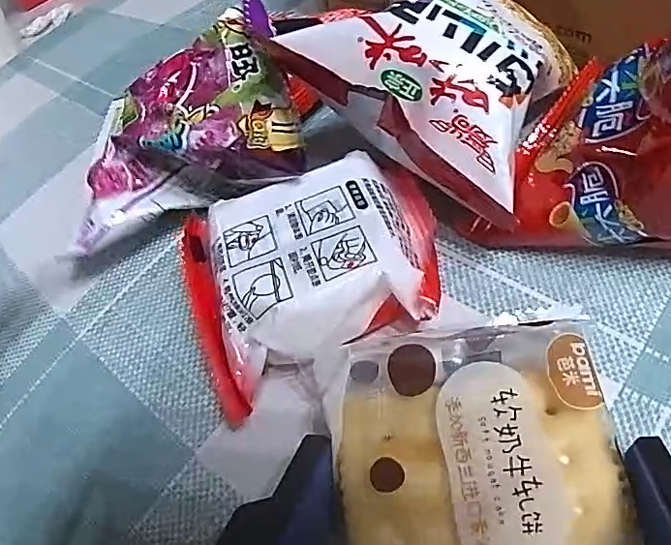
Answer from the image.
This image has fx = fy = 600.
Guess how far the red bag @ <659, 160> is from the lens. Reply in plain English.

13.1 cm, roughly.

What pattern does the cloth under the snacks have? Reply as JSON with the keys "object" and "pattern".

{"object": "cloth", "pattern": "checked"}

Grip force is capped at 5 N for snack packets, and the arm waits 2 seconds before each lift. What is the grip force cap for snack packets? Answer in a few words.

5 N

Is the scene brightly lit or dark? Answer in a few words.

Brightly lit

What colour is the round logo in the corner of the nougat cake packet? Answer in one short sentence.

The round logo is orange.

